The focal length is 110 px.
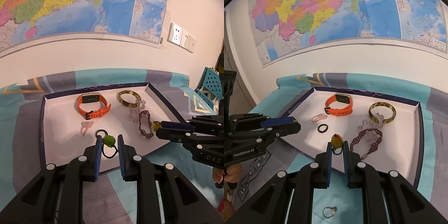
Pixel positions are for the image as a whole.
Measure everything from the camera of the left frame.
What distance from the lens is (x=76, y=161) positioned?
74 mm

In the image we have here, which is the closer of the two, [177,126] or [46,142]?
[177,126]

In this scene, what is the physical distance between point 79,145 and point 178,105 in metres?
0.320

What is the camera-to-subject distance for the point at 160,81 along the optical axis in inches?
16.38

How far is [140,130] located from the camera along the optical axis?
20.6 centimetres

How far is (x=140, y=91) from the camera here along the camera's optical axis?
12.42 inches

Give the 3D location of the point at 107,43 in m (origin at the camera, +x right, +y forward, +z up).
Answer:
(-0.012, 0.256, 0.196)

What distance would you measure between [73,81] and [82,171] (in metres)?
0.259

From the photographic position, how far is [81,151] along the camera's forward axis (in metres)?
0.164

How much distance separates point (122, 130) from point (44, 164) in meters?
0.154

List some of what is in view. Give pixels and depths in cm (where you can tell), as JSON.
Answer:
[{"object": "green charm", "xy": [108, 141], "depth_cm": 12.9}, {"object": "tray", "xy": [43, 120], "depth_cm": 16.8}, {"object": "black ring", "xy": [101, 132]}]

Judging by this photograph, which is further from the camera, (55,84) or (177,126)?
(55,84)

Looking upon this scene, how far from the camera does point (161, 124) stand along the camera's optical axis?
0.502ft

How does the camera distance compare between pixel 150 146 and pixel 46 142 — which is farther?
pixel 150 146

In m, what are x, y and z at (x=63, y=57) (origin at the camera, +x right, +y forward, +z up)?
(-0.128, 0.237, 0.147)

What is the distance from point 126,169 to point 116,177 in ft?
0.307

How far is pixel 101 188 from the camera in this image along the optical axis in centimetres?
12.7

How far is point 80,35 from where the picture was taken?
213 mm
